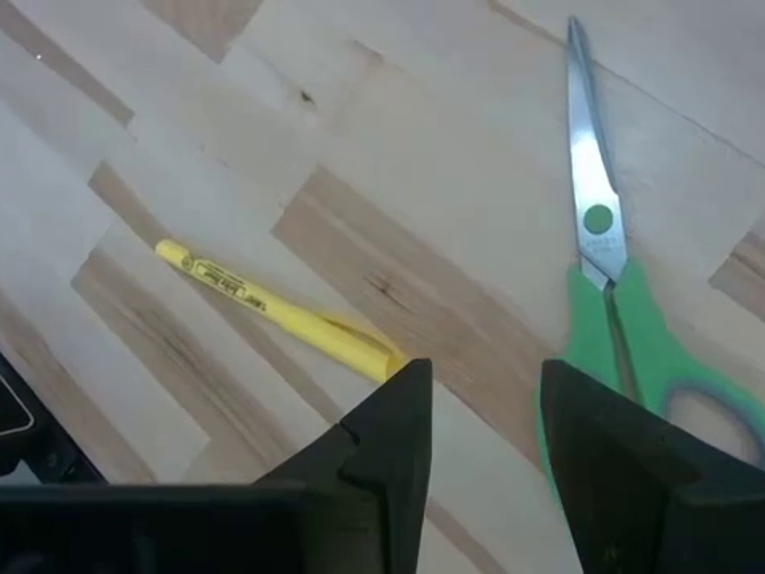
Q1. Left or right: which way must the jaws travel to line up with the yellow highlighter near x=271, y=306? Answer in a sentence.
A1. Relative to the end effector, the yellow highlighter near x=271, y=306 falls on the left.

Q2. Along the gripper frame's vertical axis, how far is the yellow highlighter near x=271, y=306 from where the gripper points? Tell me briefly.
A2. Move the gripper 0.027 m down.

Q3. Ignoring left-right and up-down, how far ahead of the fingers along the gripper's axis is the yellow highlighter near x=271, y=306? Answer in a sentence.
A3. The forward offset of the yellow highlighter near x=271, y=306 from the gripper's fingertips along the gripper's pointing direction is 0.105 m.

